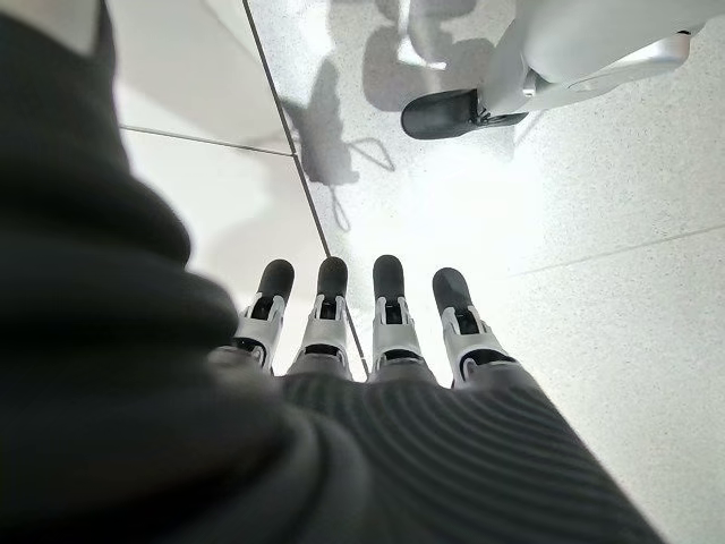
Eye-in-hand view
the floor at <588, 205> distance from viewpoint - 50cm.
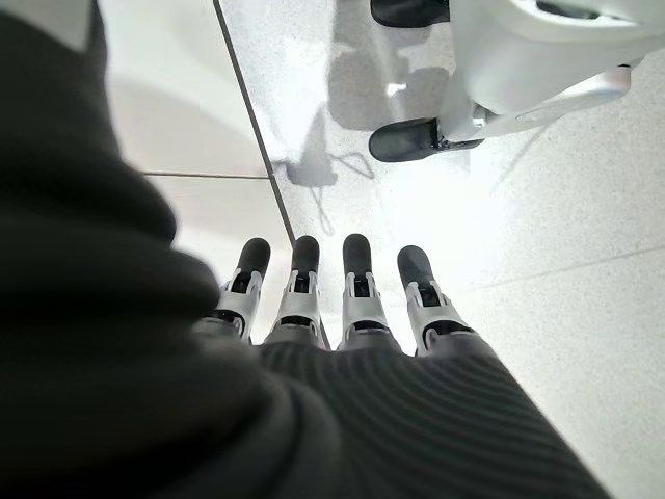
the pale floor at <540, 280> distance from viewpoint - 50cm.
